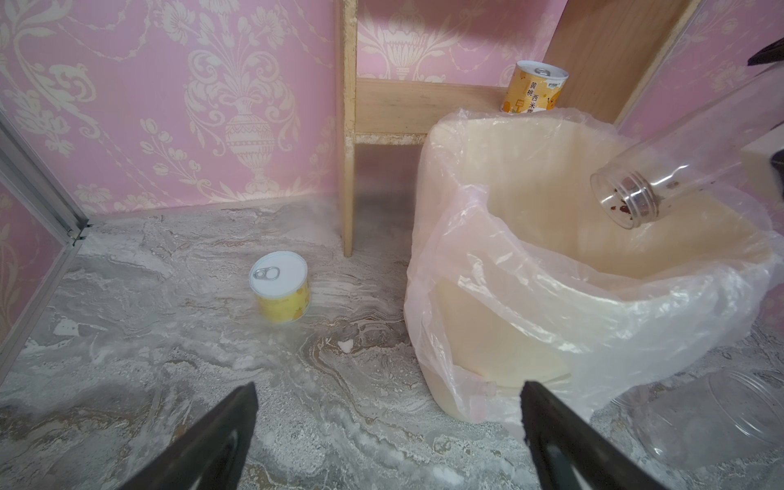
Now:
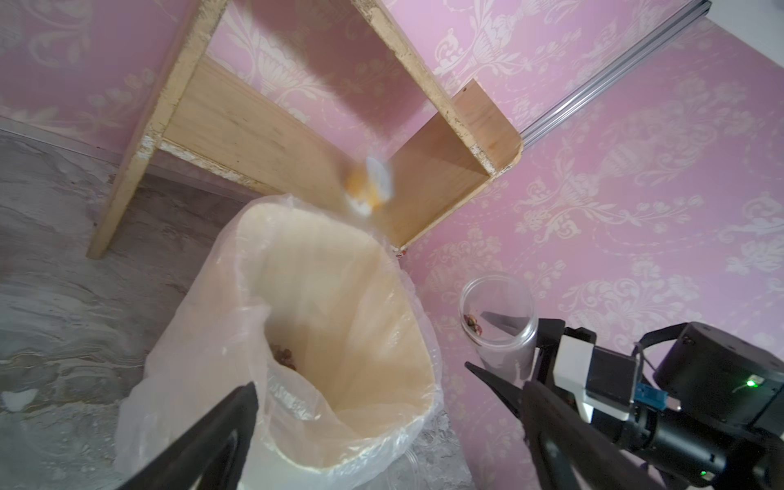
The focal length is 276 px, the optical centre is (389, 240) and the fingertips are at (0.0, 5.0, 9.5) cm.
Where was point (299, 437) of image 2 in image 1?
[575, 280]
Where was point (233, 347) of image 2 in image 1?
[471, 210]
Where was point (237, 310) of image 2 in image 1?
[460, 189]
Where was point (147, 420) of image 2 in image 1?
[425, 316]
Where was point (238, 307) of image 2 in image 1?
[459, 187]
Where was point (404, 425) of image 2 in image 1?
[732, 269]
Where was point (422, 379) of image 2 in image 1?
[731, 235]
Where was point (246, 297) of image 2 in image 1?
[463, 181]
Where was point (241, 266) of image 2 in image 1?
[447, 161]
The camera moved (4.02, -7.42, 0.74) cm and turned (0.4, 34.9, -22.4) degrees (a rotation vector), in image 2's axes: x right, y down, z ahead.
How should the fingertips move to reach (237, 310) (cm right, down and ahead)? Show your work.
In image 1: (460, 189)
Lens distortion: small
Corrected for the turn = (460, 189) rotated by (-0.4, -34.9, 22.4) degrees = (305, 188)
Parallax in y = 188 - 310 = -122 px
Pixels from centre = 188 - 240 = -52 px
Depth = (focal length * move down - pixels from centre * move ahead) / parallax = (276 * (-7.42) - (-52) * 0.74) / (-122) = (-2047.92 - (-38.48)) / (-122) = -2009.44 / (-122) = 16.5 cm
Right of the camera: about -9.1 cm
Down from the camera: about 3.9 cm
Offset = (right, down, depth) - fingertips = (-9.1, 3.9, 16.5) - (0.0, 5.0, 9.5) = (-9.1, -1.1, 7.0) cm
Between the fingers? no
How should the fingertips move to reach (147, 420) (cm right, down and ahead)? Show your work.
In image 1: (425, 316)
Lens distortion: small
Corrected for the turn = (425, 316) rotated by (-0.4, -34.9, 22.4) degrees = (210, 302)
Parallax in y = 302 - 420 = -118 px
Pixels from centre = 302 - 240 = 62 px
Depth = (focal length * move down - pixels from centre * move ahead) / parallax = (276 * (-7.42) - 62 * 0.74) / (-118) = (-2047.92 - 45.88) / (-118) = -2093.8 / (-118) = 17.7 cm
Right of the camera: about -15.5 cm
Down from the camera: about 10.8 cm
Offset = (right, down, depth) - fingertips = (-15.5, 10.8, 17.7) - (0.0, 5.0, 9.5) = (-15.5, 5.8, 8.2) cm
Between the fingers? no
